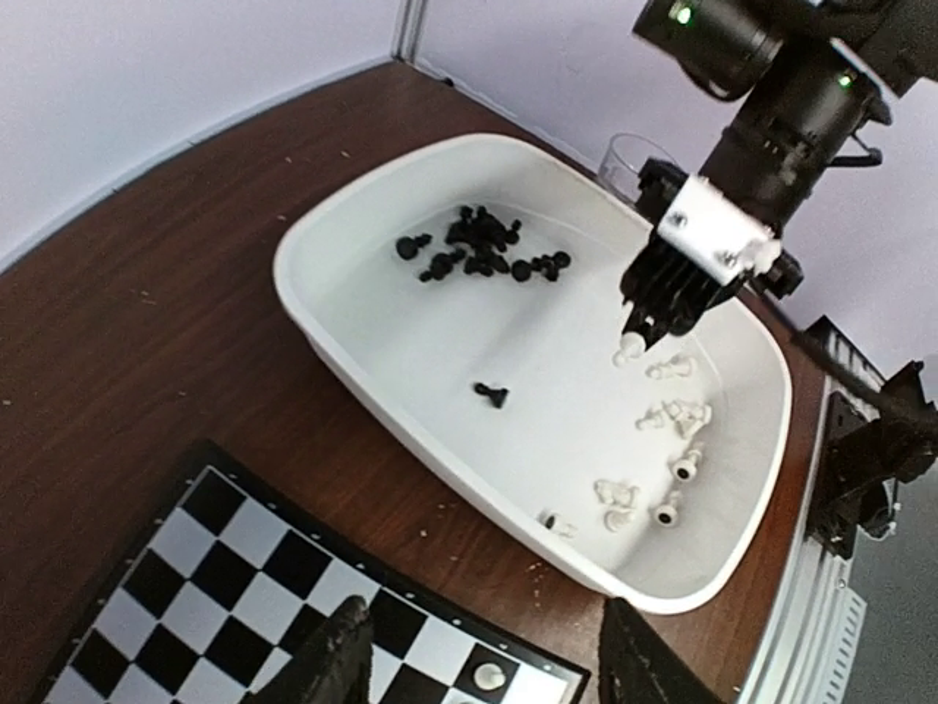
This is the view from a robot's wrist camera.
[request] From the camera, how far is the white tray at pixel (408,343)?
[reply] 36.2 centimetres.
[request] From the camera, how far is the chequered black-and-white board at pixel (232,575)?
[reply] 23.9 centimetres.
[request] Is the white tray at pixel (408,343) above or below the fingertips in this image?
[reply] Above.
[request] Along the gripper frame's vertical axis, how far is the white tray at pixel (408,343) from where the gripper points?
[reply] 4.7 centimetres down.
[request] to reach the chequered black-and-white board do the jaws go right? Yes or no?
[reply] No.
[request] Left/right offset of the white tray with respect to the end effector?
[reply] 5.9 centimetres left.
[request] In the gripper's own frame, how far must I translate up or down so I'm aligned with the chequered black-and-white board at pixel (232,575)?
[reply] 12.0 centimetres down.
